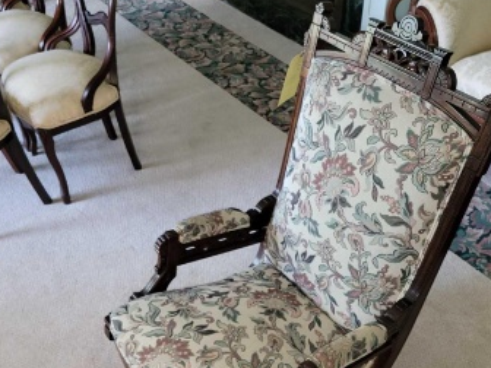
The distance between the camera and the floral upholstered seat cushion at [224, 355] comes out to 1.4m.
